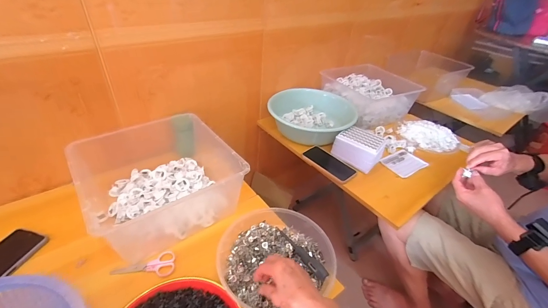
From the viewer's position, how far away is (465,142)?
0.983 m

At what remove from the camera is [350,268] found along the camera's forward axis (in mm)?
1091

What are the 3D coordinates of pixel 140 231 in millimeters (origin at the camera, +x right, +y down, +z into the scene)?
(-274, 159, 534)

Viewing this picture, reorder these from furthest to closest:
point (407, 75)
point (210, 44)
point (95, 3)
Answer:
point (407, 75) → point (210, 44) → point (95, 3)

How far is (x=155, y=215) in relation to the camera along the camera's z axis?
21.92 inches

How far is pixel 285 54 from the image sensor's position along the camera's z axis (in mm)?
907

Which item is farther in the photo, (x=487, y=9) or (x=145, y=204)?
(x=487, y=9)

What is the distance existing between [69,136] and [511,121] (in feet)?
5.069

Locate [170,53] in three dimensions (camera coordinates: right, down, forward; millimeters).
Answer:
(-270, -261, 677)

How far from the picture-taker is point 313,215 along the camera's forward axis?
126.8cm

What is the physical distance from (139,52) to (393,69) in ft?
3.940

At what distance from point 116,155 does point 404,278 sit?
910 mm

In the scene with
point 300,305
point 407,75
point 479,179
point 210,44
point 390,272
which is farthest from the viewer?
point 407,75

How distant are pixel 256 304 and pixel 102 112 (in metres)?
0.570

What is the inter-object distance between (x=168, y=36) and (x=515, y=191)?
1.016 meters

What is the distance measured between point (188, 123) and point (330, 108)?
1.677 ft

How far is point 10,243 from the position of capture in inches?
20.95

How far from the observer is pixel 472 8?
1.434 meters

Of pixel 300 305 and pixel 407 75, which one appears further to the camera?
pixel 407 75

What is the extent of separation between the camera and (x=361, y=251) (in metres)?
1.119

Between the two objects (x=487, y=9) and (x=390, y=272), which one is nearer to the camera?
(x=390, y=272)

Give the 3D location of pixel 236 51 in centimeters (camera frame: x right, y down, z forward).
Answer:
(-11.4, -31.4, 80.0)

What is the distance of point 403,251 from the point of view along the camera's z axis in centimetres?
77.6
